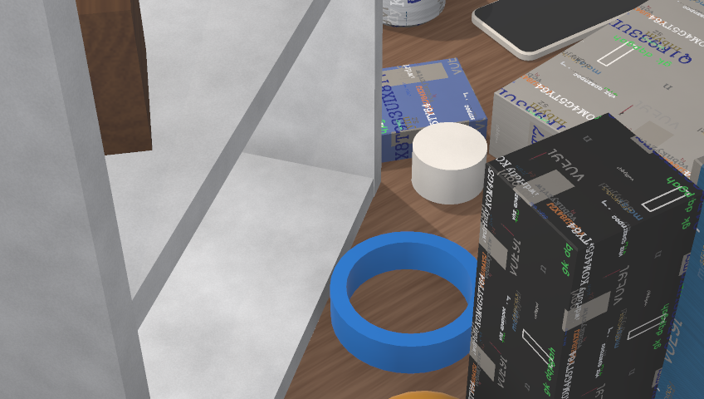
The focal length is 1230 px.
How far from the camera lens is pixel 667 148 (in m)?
0.789

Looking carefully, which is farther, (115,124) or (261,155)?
(261,155)

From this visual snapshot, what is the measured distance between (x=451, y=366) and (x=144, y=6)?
279 mm

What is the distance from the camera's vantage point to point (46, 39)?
36.3 cm

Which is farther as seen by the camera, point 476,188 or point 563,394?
point 476,188

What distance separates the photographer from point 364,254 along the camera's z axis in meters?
0.764

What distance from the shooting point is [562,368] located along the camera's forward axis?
21.86 inches

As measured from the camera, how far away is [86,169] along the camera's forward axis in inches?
15.85

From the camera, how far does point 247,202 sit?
811 mm

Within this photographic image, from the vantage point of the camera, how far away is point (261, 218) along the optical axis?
2.624 feet

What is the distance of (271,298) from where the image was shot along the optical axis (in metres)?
0.747

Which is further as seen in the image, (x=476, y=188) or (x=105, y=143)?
(x=476, y=188)

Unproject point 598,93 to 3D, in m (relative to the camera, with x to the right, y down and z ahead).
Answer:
(0.167, -0.071, 0.832)

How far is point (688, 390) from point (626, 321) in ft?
0.287

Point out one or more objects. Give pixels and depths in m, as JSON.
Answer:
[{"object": "cap", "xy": [448, 163], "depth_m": 0.817}]

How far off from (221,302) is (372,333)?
0.097 m

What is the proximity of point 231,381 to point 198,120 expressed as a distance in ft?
0.686

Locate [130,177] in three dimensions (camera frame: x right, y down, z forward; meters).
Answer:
(-0.092, -0.009, 0.515)
